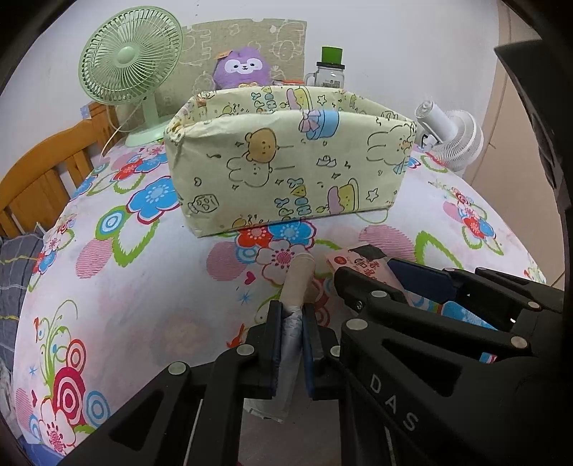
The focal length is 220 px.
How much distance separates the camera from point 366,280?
10.8 centimetres

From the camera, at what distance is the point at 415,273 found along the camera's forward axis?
12.2 cm

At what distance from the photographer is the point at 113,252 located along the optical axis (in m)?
0.166

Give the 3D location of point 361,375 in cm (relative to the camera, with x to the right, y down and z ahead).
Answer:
(2.2, 3.8, 5.6)

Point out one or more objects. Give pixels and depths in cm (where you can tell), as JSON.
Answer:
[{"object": "pale yellow cartoon-print fabric box", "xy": [290, 165], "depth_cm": 14.3}, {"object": "white fan", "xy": [452, 138], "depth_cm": 55.0}, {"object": "purple plush", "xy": [243, 68], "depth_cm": 37.7}, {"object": "green-lidded jar", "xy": [331, 70], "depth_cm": 39.6}, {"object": "green desk fan", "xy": [131, 68]}]

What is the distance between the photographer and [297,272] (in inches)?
5.01

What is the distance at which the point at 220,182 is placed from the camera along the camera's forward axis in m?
0.139

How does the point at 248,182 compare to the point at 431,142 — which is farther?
the point at 431,142

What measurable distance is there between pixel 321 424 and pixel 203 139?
175 mm

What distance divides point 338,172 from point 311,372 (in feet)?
0.459

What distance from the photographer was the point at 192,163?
4.72 inches

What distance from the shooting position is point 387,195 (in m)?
0.194

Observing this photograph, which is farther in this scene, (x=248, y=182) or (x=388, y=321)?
(x=248, y=182)

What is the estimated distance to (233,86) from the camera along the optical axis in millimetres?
389

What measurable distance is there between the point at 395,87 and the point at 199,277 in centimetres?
87.5

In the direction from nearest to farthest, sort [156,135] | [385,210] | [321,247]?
[321,247] → [385,210] → [156,135]

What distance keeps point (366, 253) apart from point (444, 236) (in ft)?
0.394

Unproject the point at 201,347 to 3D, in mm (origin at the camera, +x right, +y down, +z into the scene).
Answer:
(-54, 61, 120)
